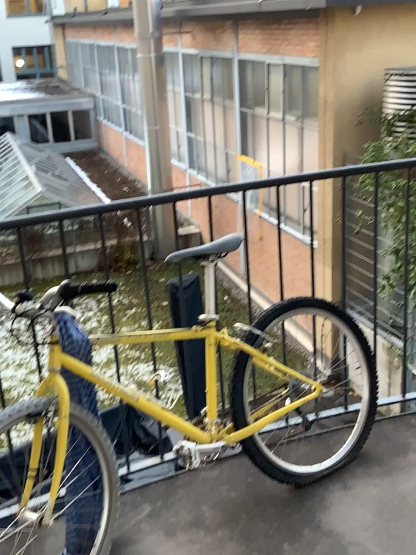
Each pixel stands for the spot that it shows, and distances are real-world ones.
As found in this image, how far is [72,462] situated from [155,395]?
1.18 ft

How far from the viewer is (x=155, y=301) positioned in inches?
83.1

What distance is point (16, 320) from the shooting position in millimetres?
1858

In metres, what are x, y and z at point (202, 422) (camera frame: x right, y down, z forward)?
(-0.02, 0.47, 2.16)

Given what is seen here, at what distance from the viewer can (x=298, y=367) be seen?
7.87 feet

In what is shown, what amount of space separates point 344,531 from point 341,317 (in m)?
0.73

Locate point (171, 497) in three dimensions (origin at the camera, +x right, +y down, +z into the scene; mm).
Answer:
(-125, 746, 2300)

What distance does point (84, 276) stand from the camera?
2060 millimetres

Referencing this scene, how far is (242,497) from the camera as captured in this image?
2.29 m

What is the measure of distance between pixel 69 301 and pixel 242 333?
66cm

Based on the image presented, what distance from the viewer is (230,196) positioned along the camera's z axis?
87.7 inches

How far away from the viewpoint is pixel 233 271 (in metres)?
2.31

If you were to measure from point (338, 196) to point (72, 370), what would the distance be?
1113 millimetres

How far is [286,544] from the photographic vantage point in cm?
209

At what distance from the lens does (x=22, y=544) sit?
72.6 inches

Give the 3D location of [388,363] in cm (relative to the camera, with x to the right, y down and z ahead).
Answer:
(73, 35, 270)

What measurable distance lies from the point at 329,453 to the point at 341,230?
2.69ft
